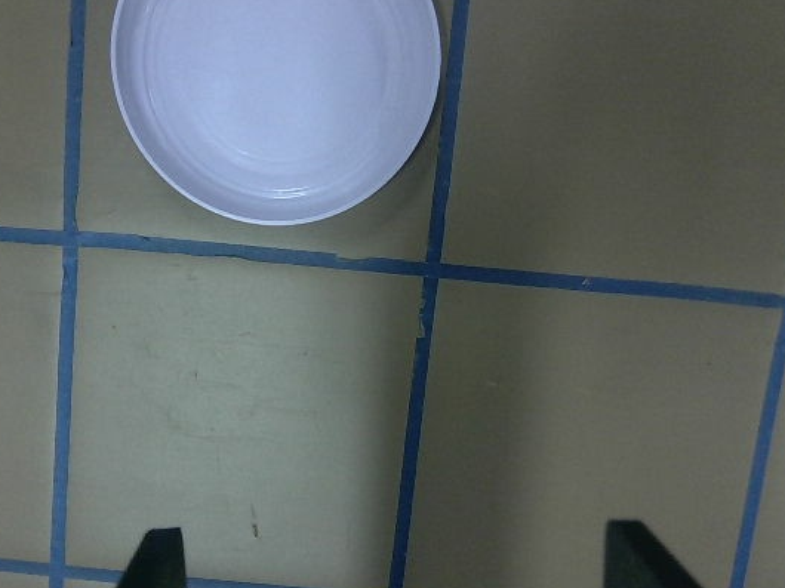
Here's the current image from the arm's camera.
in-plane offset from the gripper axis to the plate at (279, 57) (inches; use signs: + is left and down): (2.0, -7.0)
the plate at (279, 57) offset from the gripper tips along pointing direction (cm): 29.9
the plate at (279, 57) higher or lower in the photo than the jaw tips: higher
